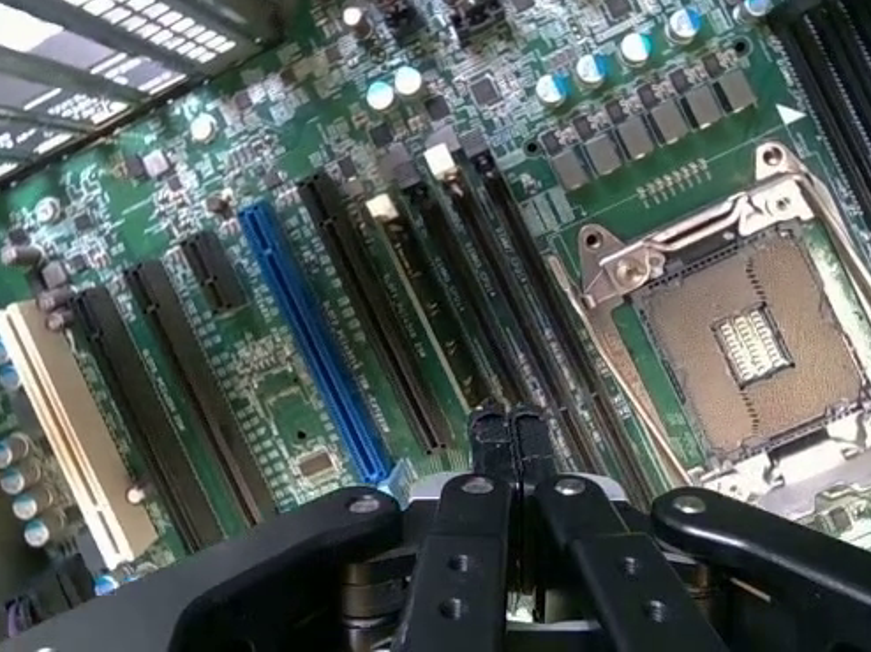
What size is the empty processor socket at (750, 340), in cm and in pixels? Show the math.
Real span ≈ 5.7 cm
Opposite edges: (710, 256), (795, 434)
Apparent span = √((795 − 710)² + (434 − 256)²) = 197 px
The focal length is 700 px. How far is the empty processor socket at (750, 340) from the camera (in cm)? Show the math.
Distance from the camera = focal length × real span / apparent span = 700 × 5.7 / 197 = 20.3 cm
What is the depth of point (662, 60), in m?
0.201
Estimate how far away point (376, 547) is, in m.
0.099
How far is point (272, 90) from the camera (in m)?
0.214
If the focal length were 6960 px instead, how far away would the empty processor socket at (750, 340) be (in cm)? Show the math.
Distance from the camera = focal length × real span / apparent span = 6960 × 5.7 / 197 = 201.4 cm
